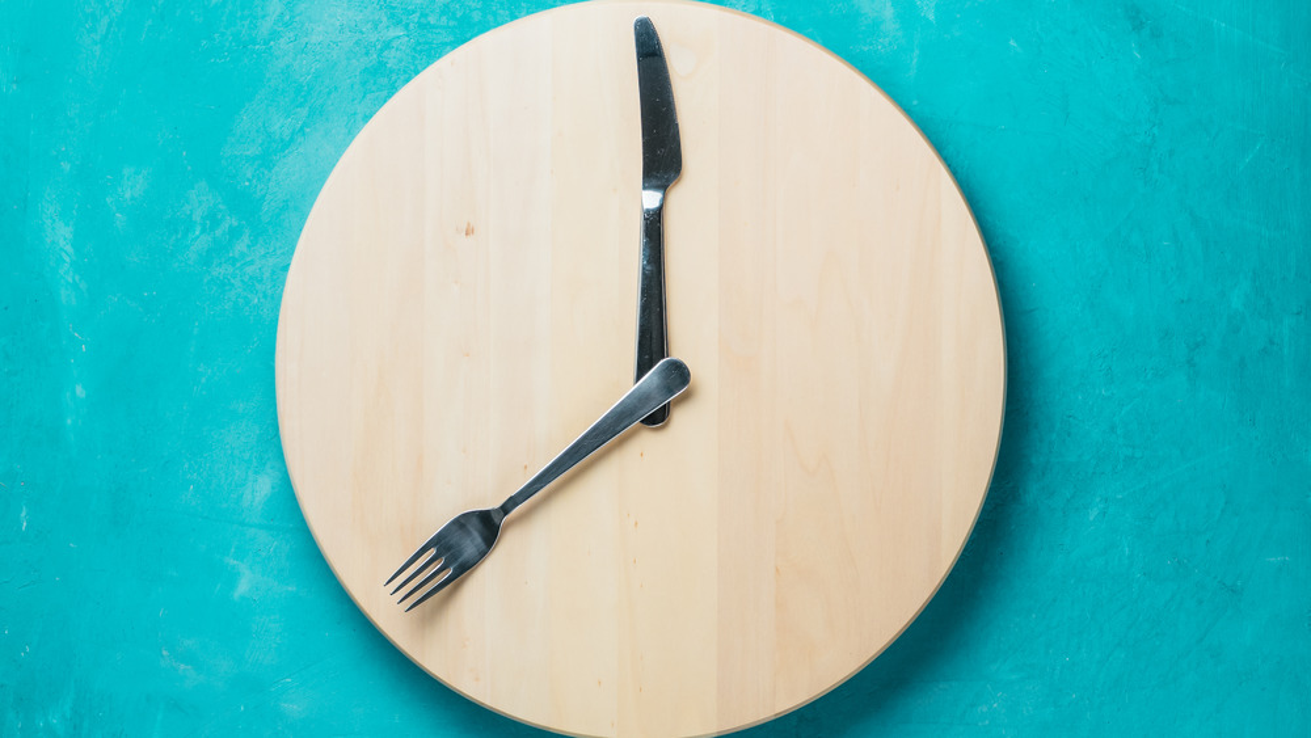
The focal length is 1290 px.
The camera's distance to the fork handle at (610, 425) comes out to 68.7 centimeters.
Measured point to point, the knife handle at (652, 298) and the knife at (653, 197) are 5.4 centimeters apart.
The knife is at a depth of 69.6 centimeters.
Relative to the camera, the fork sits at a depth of 69.8 centimeters.
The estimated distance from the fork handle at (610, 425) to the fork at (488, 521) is 8.5 centimeters.
